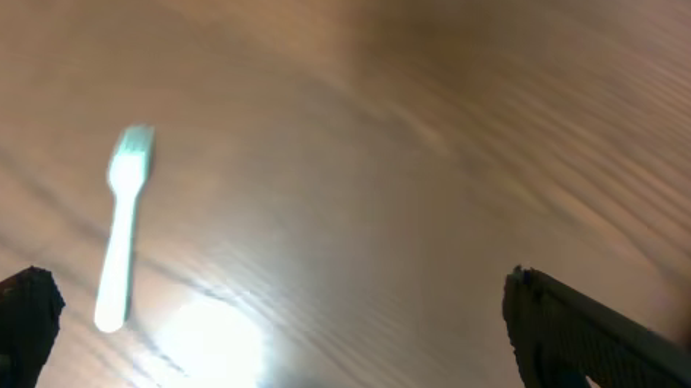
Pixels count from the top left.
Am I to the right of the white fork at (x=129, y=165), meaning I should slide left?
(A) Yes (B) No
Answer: A
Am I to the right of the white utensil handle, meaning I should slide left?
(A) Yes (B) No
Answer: A
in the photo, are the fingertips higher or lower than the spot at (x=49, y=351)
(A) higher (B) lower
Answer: A
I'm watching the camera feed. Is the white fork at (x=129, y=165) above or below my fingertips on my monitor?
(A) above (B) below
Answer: A
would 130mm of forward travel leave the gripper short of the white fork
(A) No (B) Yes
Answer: B
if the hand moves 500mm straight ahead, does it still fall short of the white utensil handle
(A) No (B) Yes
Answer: A
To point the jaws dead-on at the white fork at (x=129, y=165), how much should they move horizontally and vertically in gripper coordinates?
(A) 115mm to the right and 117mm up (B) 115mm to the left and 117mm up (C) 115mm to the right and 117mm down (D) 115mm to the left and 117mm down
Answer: D
